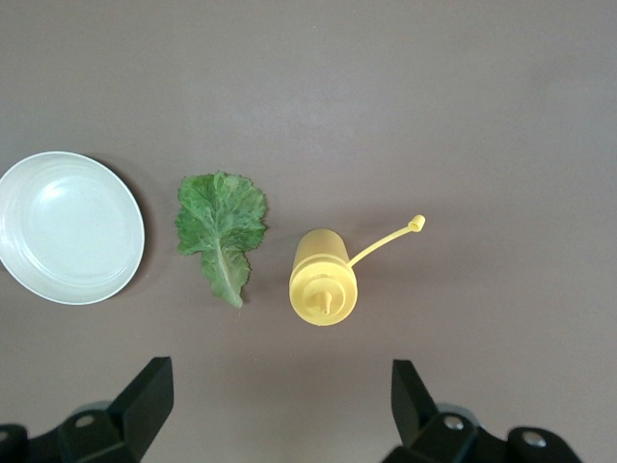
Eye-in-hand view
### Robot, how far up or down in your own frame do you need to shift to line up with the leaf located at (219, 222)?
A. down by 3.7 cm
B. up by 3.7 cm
B. up by 3.7 cm

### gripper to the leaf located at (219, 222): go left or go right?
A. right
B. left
B. left

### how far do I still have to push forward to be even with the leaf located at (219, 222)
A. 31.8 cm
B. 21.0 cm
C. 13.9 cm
A. 31.8 cm

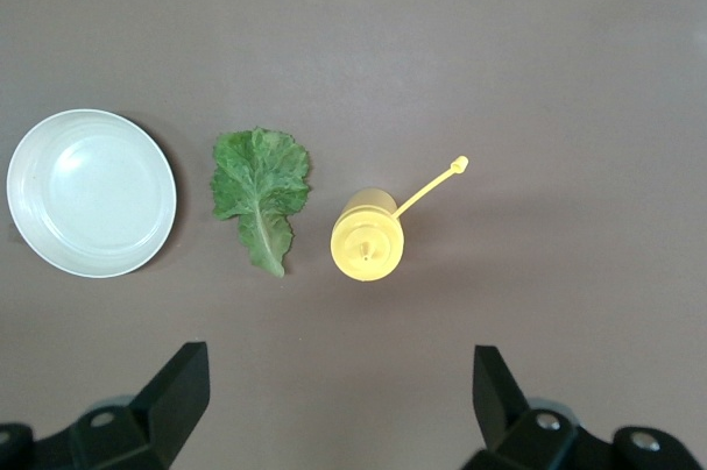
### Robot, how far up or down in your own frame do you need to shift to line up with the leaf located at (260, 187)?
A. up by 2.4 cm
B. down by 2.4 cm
A. up by 2.4 cm

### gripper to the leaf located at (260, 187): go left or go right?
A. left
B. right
A. left

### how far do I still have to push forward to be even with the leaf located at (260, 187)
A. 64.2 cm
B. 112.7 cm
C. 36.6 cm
C. 36.6 cm

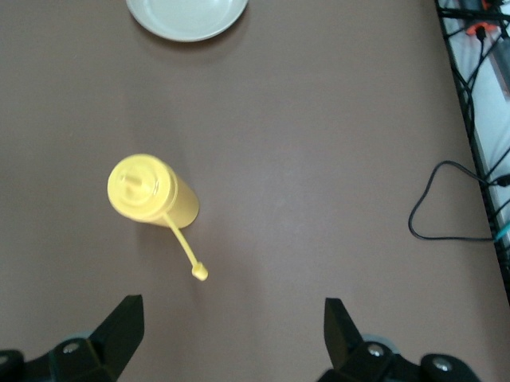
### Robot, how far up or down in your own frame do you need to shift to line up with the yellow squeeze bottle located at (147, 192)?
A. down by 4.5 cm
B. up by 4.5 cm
B. up by 4.5 cm

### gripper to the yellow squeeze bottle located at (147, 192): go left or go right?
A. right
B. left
B. left

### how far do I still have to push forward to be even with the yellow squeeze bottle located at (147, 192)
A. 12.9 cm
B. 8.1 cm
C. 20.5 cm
A. 12.9 cm

